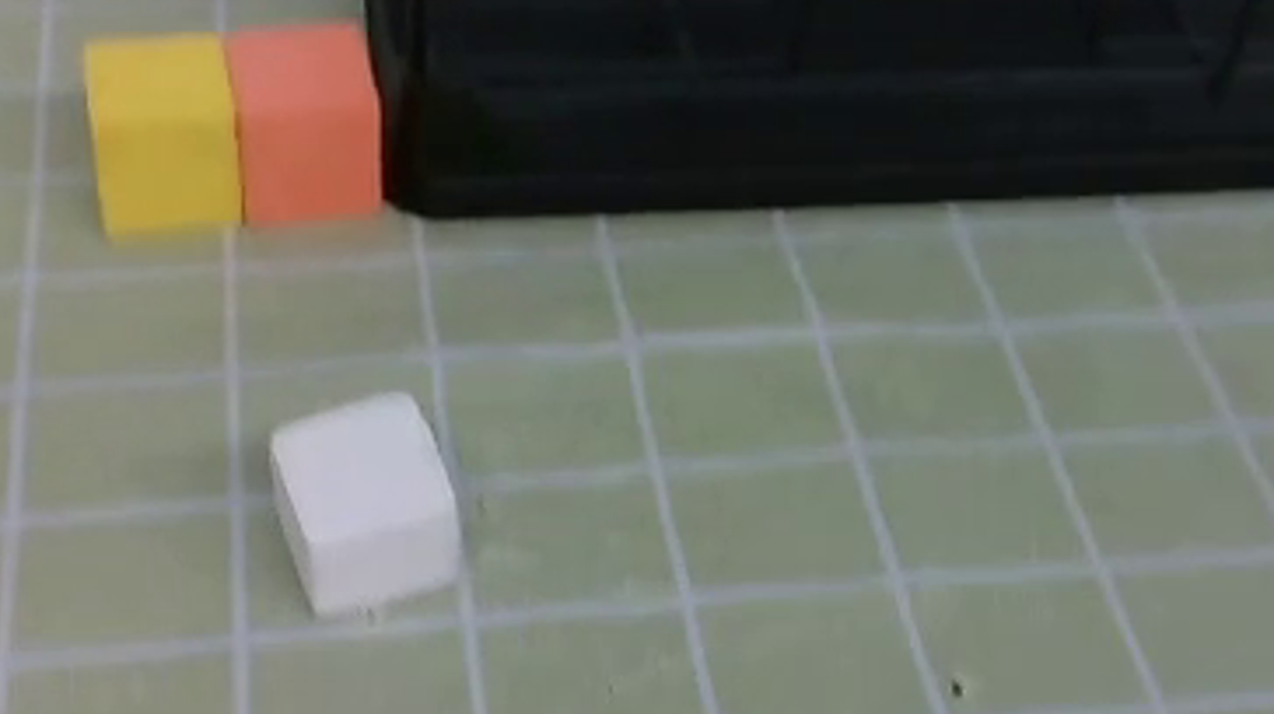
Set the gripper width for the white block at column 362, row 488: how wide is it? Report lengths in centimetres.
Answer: 3.5 cm
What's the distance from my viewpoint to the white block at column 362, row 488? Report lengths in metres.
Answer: 0.442 m
